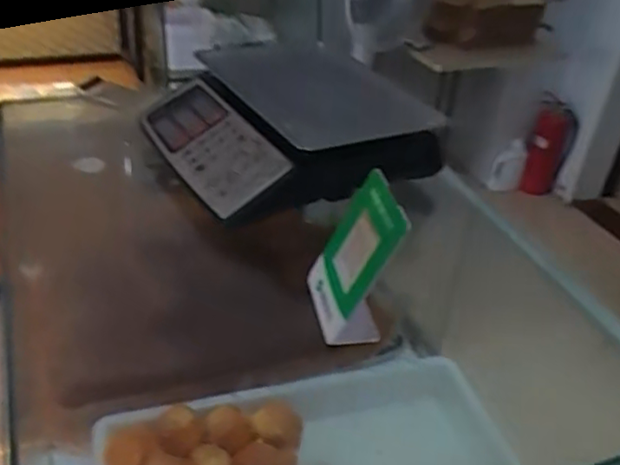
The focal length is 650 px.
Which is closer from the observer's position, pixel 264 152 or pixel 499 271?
pixel 264 152

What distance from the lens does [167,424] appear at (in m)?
0.882

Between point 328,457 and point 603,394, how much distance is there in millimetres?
635

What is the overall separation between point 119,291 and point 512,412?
0.865 m

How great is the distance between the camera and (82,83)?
207.3 centimetres

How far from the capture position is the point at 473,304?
1.188 metres

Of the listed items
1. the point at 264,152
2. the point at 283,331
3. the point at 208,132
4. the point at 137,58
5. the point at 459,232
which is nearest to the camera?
the point at 264,152

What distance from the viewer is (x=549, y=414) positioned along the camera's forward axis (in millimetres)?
1375

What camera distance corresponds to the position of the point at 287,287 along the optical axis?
1.098 metres

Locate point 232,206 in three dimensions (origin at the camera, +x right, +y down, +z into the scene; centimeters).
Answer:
(-9.6, -3.2, 81.0)

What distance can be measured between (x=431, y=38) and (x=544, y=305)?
133.1 centimetres

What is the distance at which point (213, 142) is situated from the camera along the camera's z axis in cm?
91.8

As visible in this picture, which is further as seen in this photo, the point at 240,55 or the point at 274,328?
the point at 274,328

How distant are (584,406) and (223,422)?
817 millimetres

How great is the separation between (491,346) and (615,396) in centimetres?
25.9

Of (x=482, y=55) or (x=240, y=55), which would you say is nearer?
(x=240, y=55)

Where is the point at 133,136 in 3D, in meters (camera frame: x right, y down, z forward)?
(-0.666, -0.363, 2.465)

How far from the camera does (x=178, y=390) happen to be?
3.101 ft

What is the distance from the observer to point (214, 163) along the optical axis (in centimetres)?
85.3

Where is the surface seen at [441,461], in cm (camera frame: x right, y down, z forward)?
(19.2, 33.5, 95.0)

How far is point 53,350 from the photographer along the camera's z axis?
101.9 centimetres

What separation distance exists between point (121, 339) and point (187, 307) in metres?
0.137

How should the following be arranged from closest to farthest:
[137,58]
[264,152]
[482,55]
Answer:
[264,152], [137,58], [482,55]
